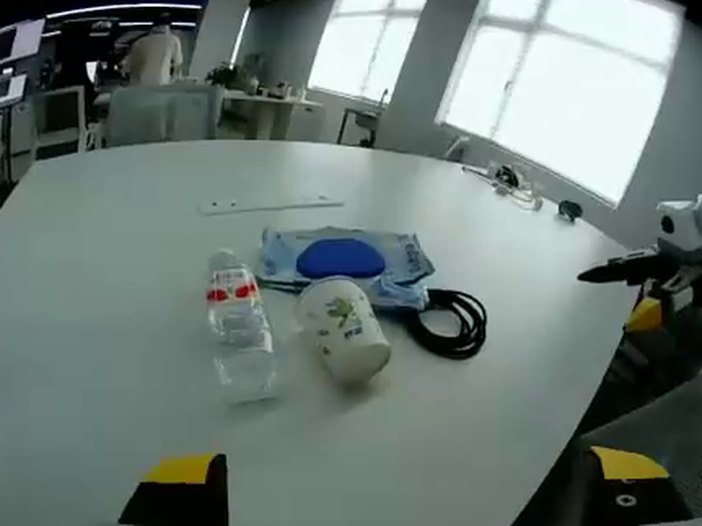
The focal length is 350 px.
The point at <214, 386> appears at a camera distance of 25.7 cm.
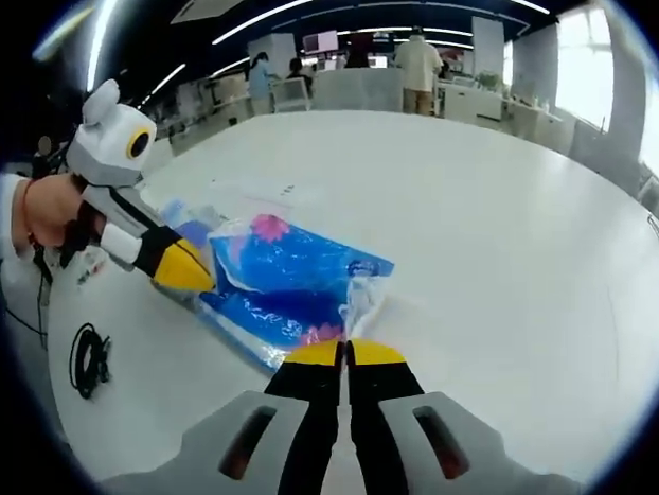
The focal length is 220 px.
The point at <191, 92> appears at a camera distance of 369.1 cm.
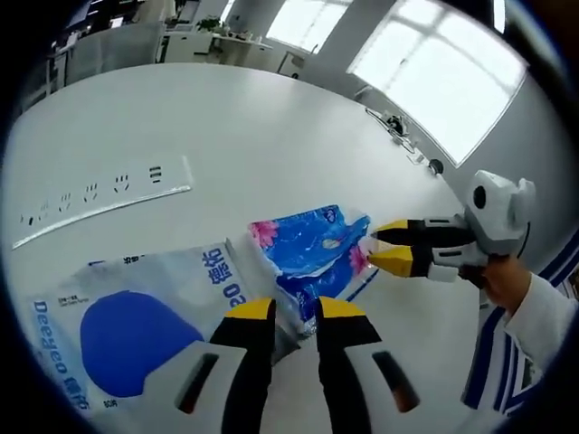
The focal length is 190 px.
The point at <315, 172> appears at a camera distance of 29.0 cm.
